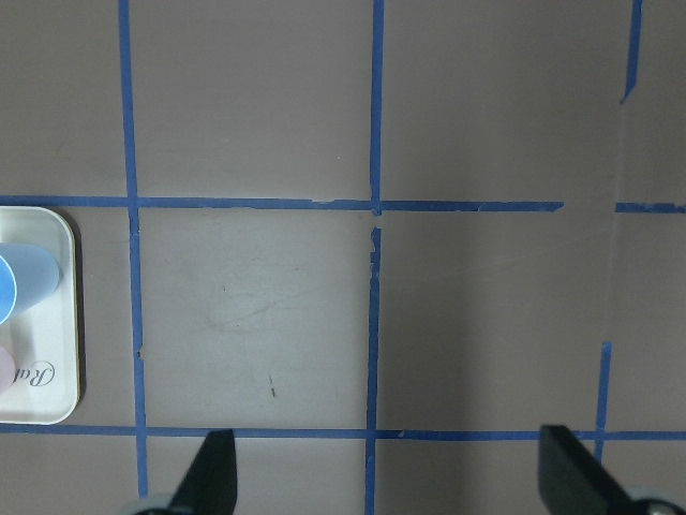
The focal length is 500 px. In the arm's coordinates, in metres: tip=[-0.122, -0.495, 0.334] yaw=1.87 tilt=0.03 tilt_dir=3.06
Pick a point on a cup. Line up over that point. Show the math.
Cup: at (29, 273)
Going straight down, the gripper lands at: (357, 286)
Offset right in the image ≈ -0.292 m
Offset up in the image ≈ 0.027 m
Image right, in the arm's axes = (cos(yaw), sin(yaw)) = (cos(1.87), sin(1.87)) = (-0.295, 0.956)
Image up, in the arm's axes = (-sin(yaw), cos(yaw)) = (-0.956, -0.295)
Move = offset right × image right + offset up × image up = -0.292 × (-0.295, 0.956) + 0.027 × (-0.956, -0.295) = (0.060, -0.287) m
New position = tip + move = (-0.122, -0.495) + (0.060, -0.287) = (-0.062, -0.782) m
Distance to move = √(0.060² + (-0.287)²) = 0.293 m
Lined up before moving (within 0.02 m)? 0.293 ≥ 0.02, so no
